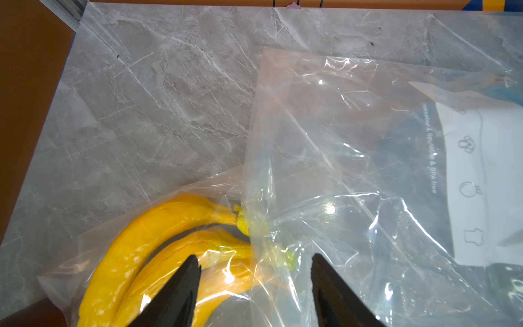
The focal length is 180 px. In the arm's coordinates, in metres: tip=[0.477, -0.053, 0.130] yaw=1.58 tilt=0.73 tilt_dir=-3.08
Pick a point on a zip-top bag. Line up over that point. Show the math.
Zip-top bag: pixel (215, 182)
Going straight down, the gripper lands at: (261, 235)
Error right in the picture ≈ -0.054 m
Error up in the picture ≈ 0.057 m
Picture right, in the arm's axes = (cos(yaw), sin(yaw)) = (cos(1.58), sin(1.58)) = (-0.009, 1.000)
Picture up, in the arm's axes = (-sin(yaw), cos(yaw)) = (-1.000, -0.009)
Move = error right * picture right + error up * picture up = -0.054 * (-0.009, 1.000) + 0.057 * (-1.000, -0.009) = (-0.057, -0.055) m
Goal = tip + move = (0.477, -0.053) + (-0.057, -0.055) = (0.420, -0.108) m
Length of the move = sqrt((-0.057)^2 + (-0.055)^2) = 0.079 m
Lined up before moving (within 0.02 m)? 0.079 >= 0.02, so no
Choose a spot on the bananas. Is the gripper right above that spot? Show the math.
Bananas: pixel (158, 226)
Going straight down, the gripper lands at: (261, 235)
Error right in the picture ≈ -0.088 m
Error up in the picture ≈ 0.013 m
Picture right, in the arm's axes = (cos(yaw), sin(yaw)) = (cos(1.58), sin(1.58)) = (-0.009, 1.000)
Picture up, in the arm's axes = (-sin(yaw), cos(yaw)) = (-1.000, -0.009)
Move = error right * picture right + error up * picture up = -0.088 * (-0.009, 1.000) + 0.013 * (-1.000, -0.009) = (-0.012, -0.088) m
Goal = tip + move = (0.477, -0.053) + (-0.012, -0.088) = (0.465, -0.141) m
Length of the move = sqrt((-0.012)^2 + (-0.088)^2) = 0.089 m
Lined up (within 0.02 m)? 0.089 >= 0.02, so no
